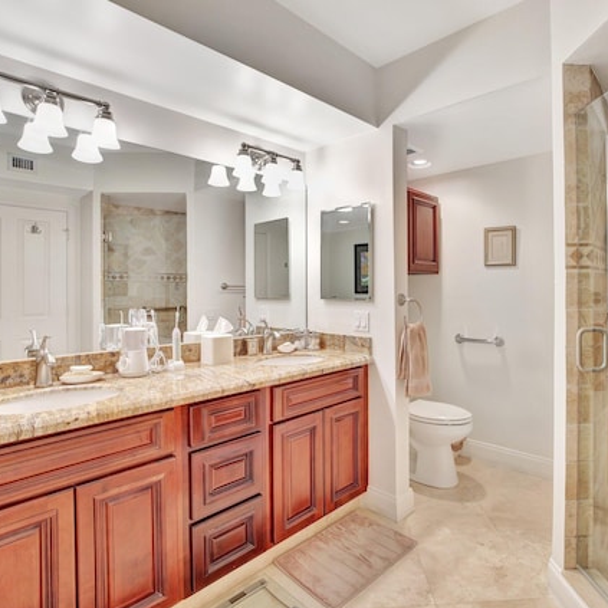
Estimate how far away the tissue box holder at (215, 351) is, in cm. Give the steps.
Endpoints: (200, 348), (233, 348)
True span ≈ 17.9 cm
Span in pixels = 233 - 200 = 33 px
Focal length ≈ 390 px
Depth = focal length * true span / span in pixels = 390 * 17.9 / 33 = 211.5 cm
